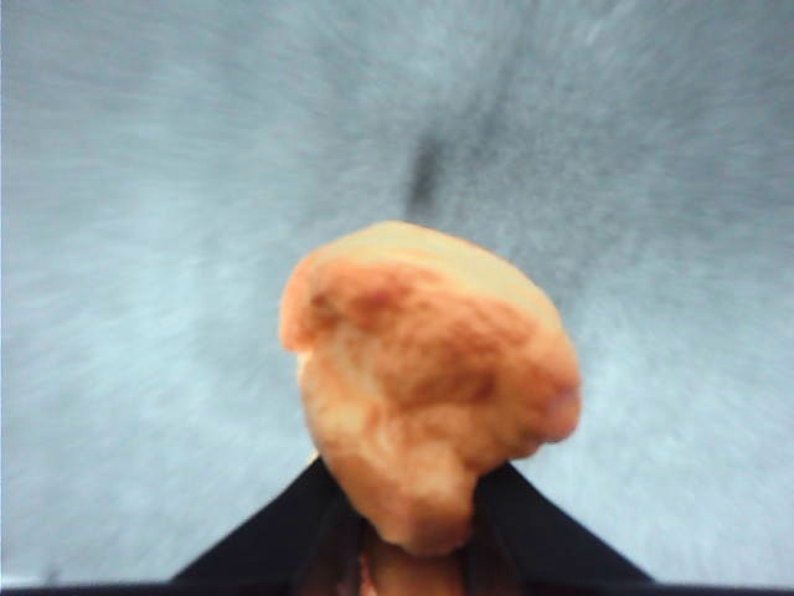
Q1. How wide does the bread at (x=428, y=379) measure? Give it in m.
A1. 0.045 m

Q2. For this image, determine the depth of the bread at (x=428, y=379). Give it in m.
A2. 0.079 m

